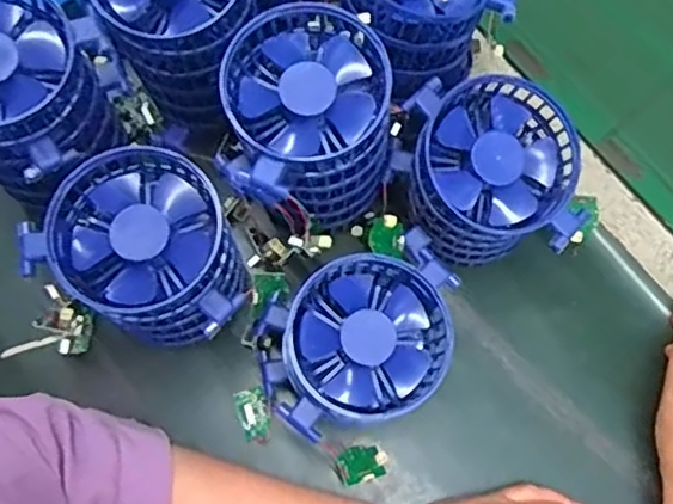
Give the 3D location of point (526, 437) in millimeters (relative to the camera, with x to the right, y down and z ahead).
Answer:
(129, 126, 469)

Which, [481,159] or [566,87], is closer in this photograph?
[481,159]

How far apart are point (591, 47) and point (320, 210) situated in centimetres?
39.9

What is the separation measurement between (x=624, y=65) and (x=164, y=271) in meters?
0.52

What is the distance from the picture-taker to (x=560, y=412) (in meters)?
0.47

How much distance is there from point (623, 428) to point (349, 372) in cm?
20.5

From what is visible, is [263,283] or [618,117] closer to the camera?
[263,283]

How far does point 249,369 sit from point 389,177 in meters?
0.16

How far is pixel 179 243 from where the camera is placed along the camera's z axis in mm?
384

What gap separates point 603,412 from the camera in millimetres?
471

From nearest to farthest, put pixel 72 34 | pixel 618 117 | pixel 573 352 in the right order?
pixel 72 34 → pixel 573 352 → pixel 618 117

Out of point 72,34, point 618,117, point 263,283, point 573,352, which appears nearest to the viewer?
point 72,34

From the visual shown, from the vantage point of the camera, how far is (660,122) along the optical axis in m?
0.69

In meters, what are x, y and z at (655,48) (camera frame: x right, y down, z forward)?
(0.313, -0.200, 0.674)

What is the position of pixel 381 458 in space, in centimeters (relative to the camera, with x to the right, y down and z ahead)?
(2.9, 13.0, 44.0)

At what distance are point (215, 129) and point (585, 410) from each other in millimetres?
325

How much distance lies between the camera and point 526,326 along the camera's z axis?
1.612 ft

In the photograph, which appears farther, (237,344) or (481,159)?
(237,344)

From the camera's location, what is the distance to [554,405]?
1.558ft

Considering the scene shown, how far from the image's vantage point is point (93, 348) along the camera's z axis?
0.48 meters

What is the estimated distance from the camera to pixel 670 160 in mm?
705

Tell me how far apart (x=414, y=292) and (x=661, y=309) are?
0.21m

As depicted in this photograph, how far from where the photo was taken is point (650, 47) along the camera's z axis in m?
0.67
